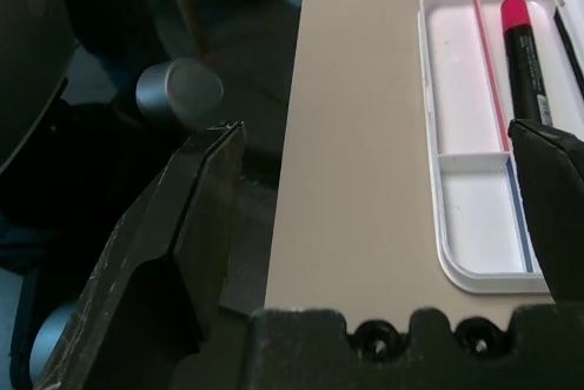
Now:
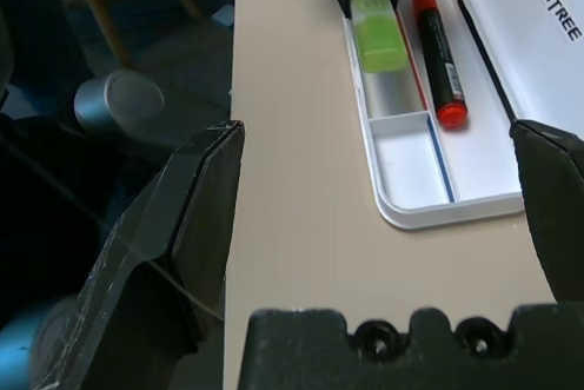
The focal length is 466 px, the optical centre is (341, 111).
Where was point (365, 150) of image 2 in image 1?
[431, 189]
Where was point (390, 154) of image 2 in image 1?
[459, 197]
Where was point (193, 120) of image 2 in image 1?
[252, 114]
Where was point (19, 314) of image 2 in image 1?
[67, 300]
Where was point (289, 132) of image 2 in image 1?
[345, 158]
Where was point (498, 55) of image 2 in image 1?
out of view
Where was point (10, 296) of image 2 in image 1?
[59, 281]
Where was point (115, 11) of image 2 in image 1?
out of view
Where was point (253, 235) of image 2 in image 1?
[295, 275]
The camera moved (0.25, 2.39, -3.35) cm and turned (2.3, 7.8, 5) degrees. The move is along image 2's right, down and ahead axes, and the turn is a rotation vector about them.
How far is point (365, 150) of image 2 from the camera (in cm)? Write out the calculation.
In image 1: (431, 189)
Lens distortion: small
With the camera's turn undone = (431, 189) rotated by (-2.3, -7.8, -5) degrees = (374, 201)
Parallax in y = 201 - 150 = 51 px
Pixels from centre = 201 - 111 = 90 px
Depth = (focal length * move down - pixels from centre * move ahead) / parallax = (466 * 2.39 - 90 * (-3.35)) / 51 = (1113.74 - (-301.5)) / 51 = 1415.24 / 51 = 27.7 cm
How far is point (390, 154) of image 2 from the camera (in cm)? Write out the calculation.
In image 1: (459, 197)
Lens distortion: small
With the camera's turn undone = (459, 197) rotated by (-2.3, -7.8, -5) degrees = (402, 206)
Parallax in y = 206 - 154 = 52 px
Pixels from centre = 206 - 111 = 95 px
Depth = (focal length * move down - pixels from centre * move ahead) / parallax = (466 * 2.39 - 95 * (-3.35)) / 52 = (1113.74 - (-318.25)) / 52 = 1431.99 / 52 = 27.5 cm
